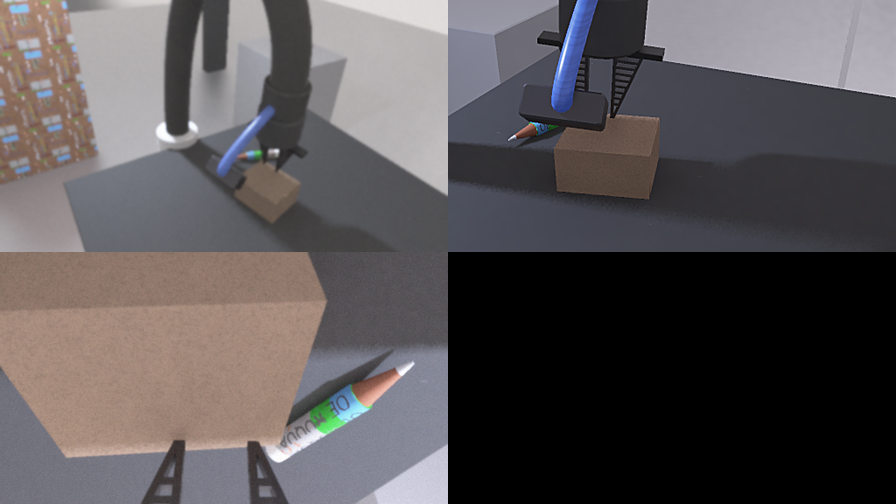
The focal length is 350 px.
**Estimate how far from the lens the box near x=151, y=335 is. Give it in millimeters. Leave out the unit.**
87

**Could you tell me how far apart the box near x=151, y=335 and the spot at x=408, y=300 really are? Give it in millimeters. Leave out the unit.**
114

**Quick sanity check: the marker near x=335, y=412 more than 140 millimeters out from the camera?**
yes

